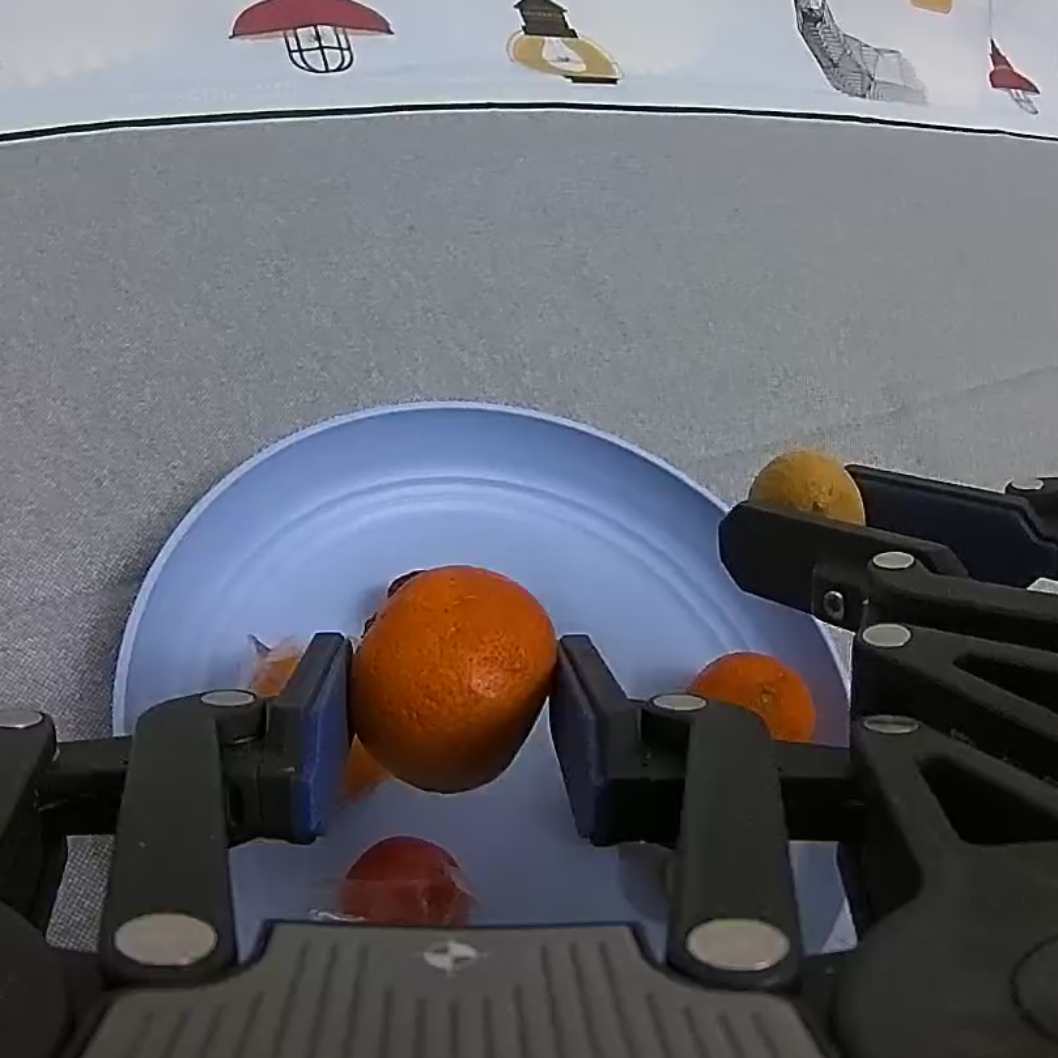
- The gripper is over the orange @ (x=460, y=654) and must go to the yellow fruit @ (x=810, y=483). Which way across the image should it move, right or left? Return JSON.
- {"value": "right"}
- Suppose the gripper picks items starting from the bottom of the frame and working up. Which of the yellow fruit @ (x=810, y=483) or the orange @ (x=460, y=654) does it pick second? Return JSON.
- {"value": "the yellow fruit"}
